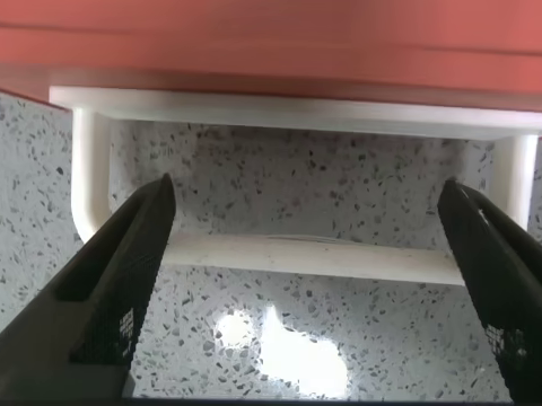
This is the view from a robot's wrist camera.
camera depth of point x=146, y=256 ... 10 cm
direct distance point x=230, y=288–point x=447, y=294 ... 10 cm
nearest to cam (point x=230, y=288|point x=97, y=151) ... Point x=97, y=151
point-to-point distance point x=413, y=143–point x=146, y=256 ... 12 cm
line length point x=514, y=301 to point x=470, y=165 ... 9 cm
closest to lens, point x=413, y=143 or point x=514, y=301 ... Point x=514, y=301
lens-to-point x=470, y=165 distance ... 16 cm
